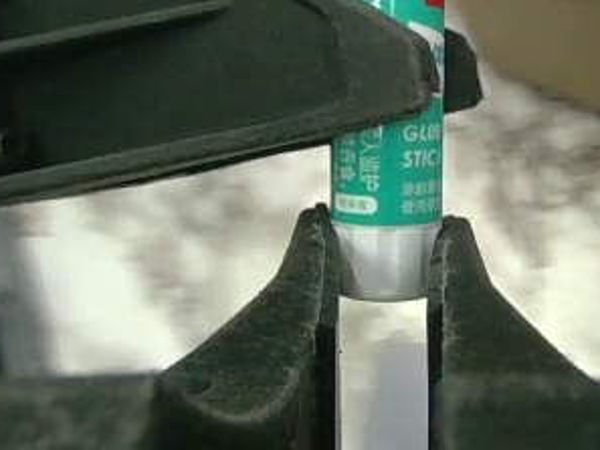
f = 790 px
Depth to the spot at 485,319, please.
(1) 15.0 centimetres (2) 9.3 centimetres
2
Depth to the spot at 332,218, please.
(1) 20.2 centimetres (2) 9.0 centimetres (3) 13.5 centimetres
3
Depth to the spot at 586,17, please.
(1) 25.6 centimetres (2) 39.1 centimetres
2
Depth to the spot at 411,402, please.
(1) 44.9 centimetres (2) 22.2 centimetres (3) 11.0 centimetres (4) 90.8 centimetres
1
Depth to the spot at 85,327, please.
(1) 27.3 centimetres (2) 18.8 centimetres (3) 57.5 centimetres (4) 39.6 centimetres
3
